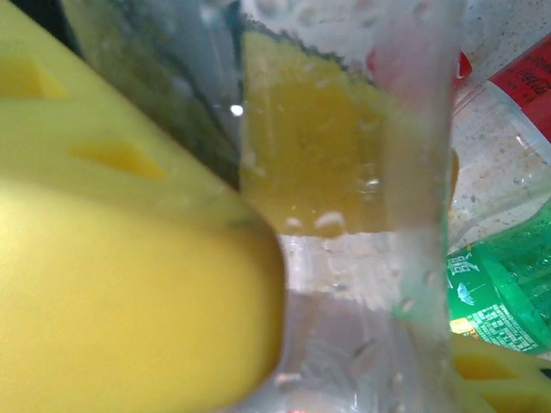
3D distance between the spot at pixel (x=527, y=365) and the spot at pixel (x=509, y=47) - 0.246 metres
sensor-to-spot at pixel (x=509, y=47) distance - 0.231 metres
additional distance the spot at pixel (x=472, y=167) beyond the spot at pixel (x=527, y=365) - 0.169 metres
